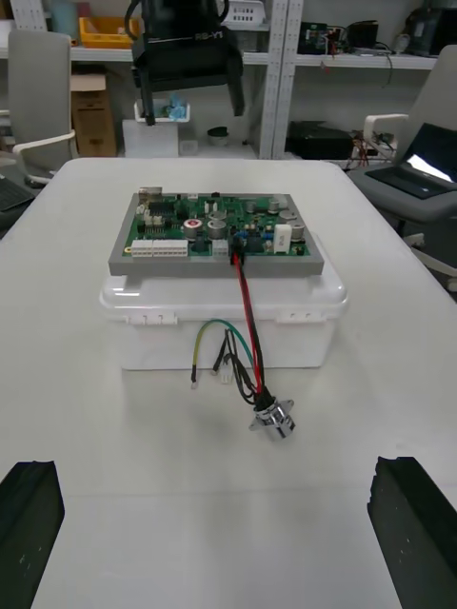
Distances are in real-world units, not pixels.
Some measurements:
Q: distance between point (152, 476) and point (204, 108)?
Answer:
Roughly 2842 mm
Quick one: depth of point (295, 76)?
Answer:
Roughly 2672 mm
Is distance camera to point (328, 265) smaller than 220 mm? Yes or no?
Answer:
No
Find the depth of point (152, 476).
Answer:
Roughly 332 mm
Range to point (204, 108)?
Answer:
Roughly 2697 mm
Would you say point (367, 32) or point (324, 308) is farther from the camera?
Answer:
Point (367, 32)
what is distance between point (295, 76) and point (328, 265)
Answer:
Roughly 2795 mm
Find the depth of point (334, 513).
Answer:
Roughly 313 mm
